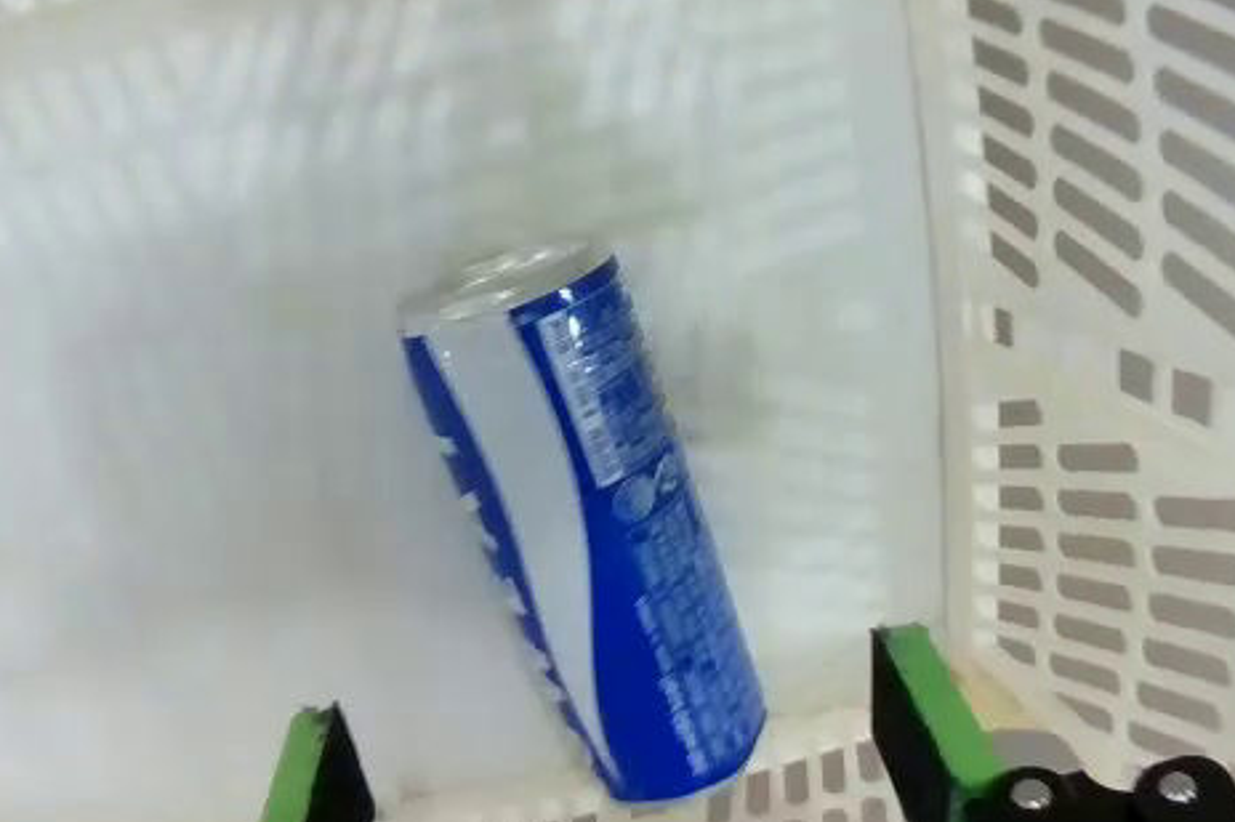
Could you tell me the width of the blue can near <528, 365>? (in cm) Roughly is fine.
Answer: Roughly 5 centimeters
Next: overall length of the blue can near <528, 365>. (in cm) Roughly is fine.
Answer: Roughly 14 centimeters
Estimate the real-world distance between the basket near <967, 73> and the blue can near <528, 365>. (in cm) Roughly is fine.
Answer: Roughly 12 centimeters
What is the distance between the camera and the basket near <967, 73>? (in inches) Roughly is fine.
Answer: Roughly 8 inches
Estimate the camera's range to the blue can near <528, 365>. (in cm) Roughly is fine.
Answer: Roughly 20 centimeters
